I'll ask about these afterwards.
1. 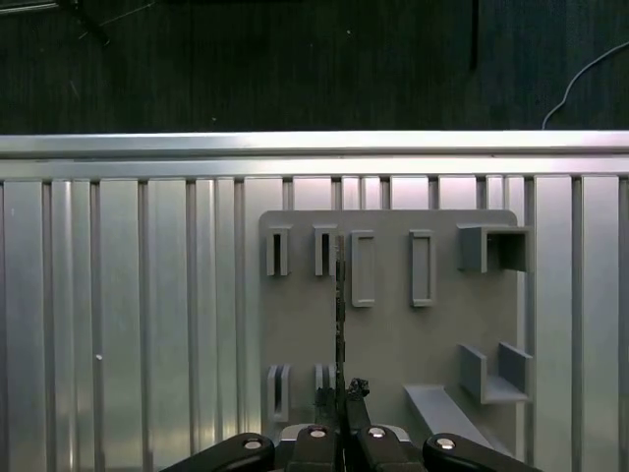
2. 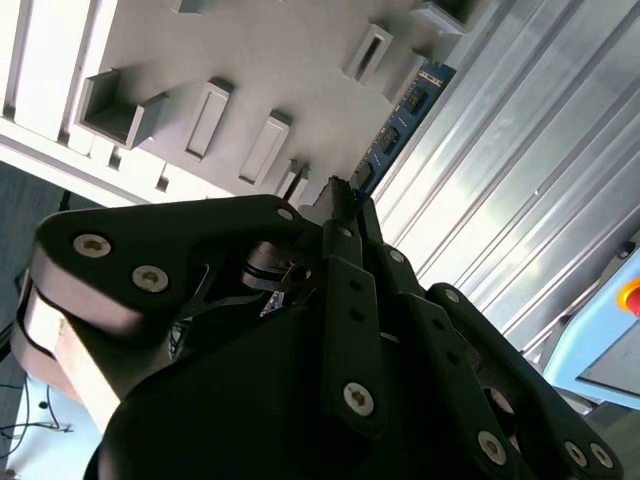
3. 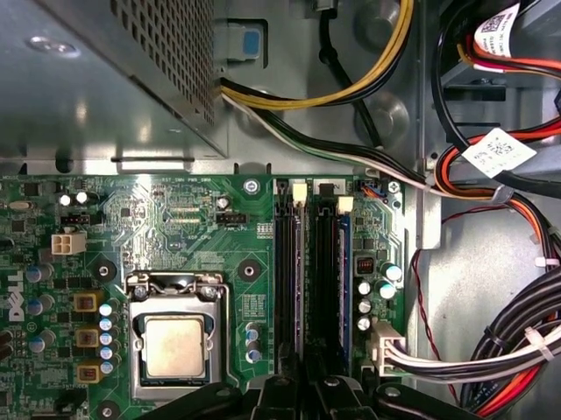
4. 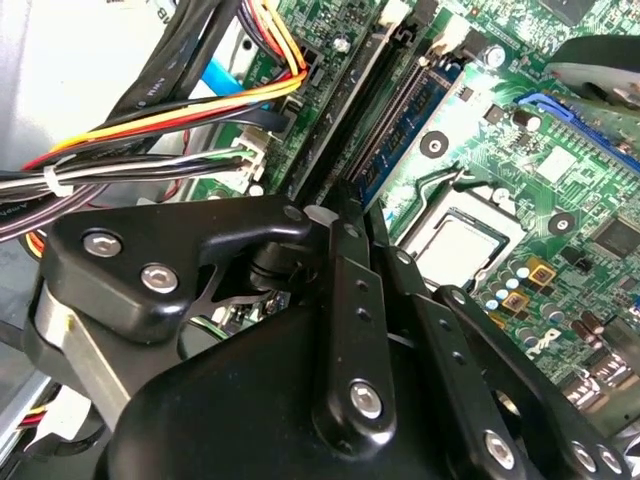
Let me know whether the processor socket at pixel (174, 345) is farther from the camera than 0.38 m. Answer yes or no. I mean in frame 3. no
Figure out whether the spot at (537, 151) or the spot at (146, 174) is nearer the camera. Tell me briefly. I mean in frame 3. That would be the spot at (537, 151).
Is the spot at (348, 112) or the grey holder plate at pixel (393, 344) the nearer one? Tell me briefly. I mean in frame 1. Looks like the grey holder plate at pixel (393, 344).
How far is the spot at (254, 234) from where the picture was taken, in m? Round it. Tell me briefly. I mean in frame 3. It's roughly 0.18 m from the lens.
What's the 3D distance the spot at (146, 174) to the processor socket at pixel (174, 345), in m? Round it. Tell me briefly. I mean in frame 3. Roughly 0.09 m in a straight line.
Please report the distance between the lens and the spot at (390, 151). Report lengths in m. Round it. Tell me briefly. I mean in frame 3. It's roughly 0.19 m from the lens.
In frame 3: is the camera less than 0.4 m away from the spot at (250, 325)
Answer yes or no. yes
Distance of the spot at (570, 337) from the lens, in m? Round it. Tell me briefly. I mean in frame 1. Close to 0.32 m.
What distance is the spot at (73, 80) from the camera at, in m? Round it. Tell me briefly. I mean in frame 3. Close to 0.06 m.
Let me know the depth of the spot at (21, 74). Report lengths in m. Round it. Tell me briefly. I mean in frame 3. Estimated at 0.06 m.
